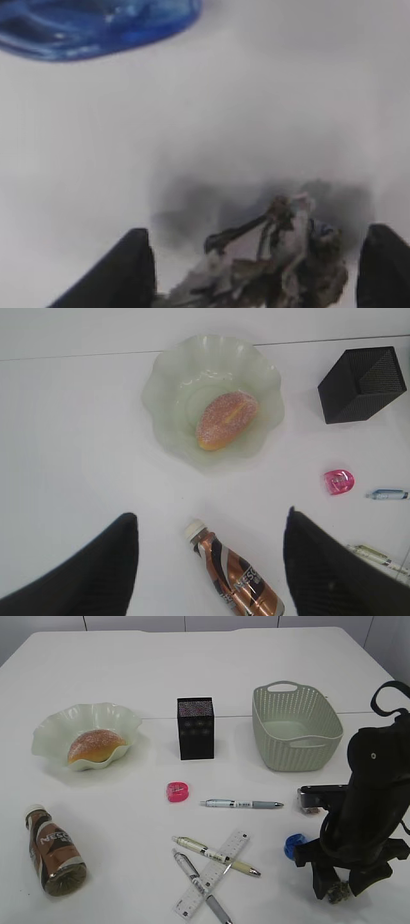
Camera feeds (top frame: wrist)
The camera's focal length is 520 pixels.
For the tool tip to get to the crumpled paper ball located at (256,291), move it 0.0 cm right, 0.1 cm down and 1.5 cm back.
